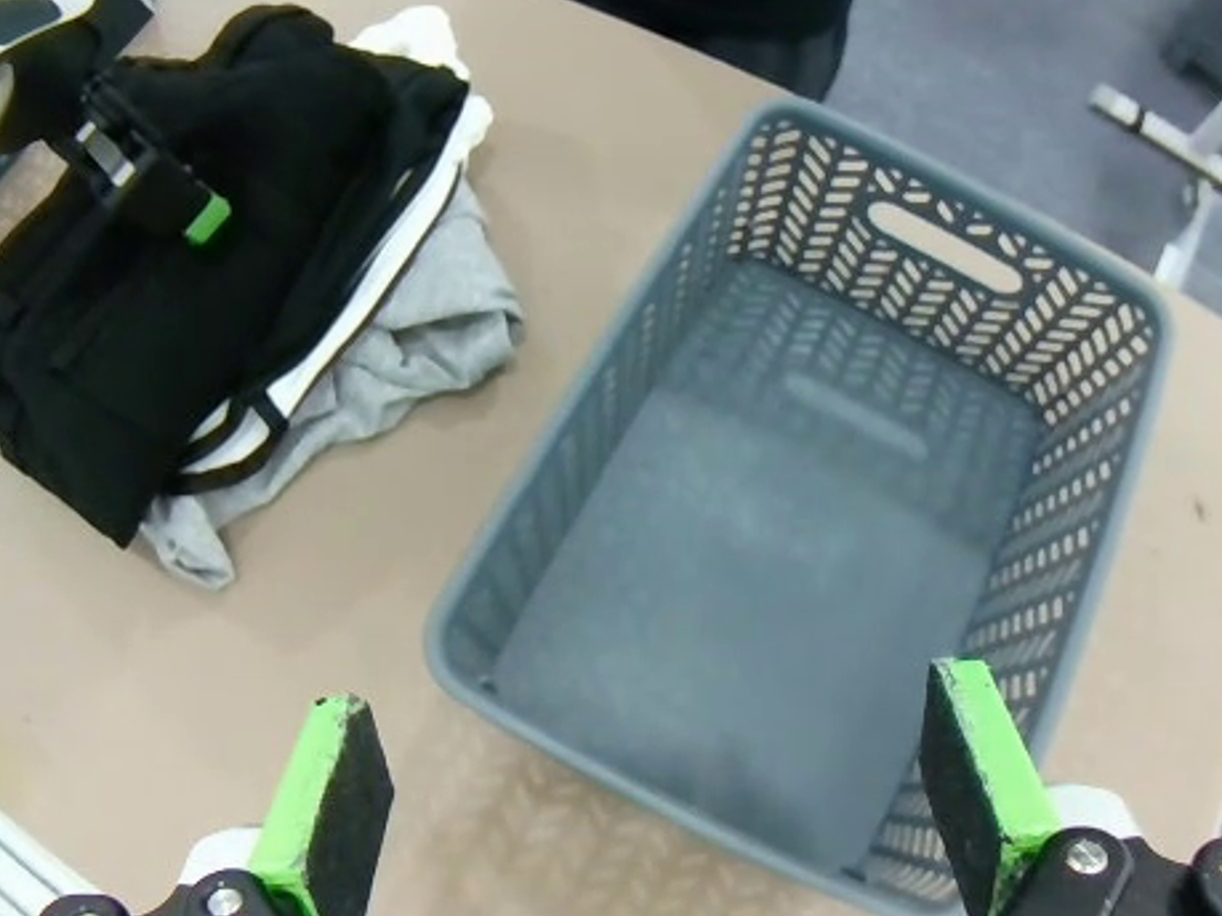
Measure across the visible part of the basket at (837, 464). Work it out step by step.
Physical size ~ 22.2 cm
Edge pixels: (581, 378), (1082, 633)
Size in pixels = sqrt((1082 - 581)**2 + (633 - 378)**2) = 562 px
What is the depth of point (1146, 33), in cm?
197.9
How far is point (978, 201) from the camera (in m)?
0.425
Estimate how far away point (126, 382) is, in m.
0.373
